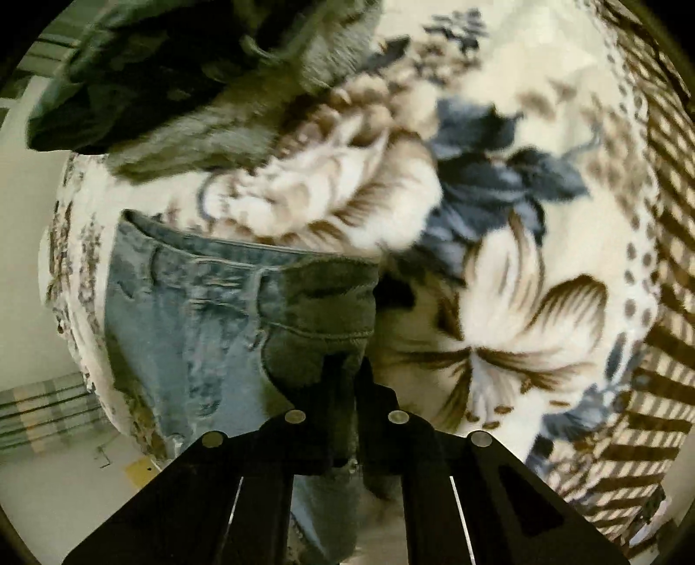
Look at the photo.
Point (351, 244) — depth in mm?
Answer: 129 mm.
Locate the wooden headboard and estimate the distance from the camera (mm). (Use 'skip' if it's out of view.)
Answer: skip
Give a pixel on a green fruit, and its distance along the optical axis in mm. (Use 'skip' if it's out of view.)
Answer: skip
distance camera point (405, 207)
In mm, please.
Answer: 118 mm.
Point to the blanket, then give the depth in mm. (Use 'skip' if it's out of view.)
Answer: (521, 260), 100 mm
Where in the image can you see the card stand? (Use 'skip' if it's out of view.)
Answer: skip
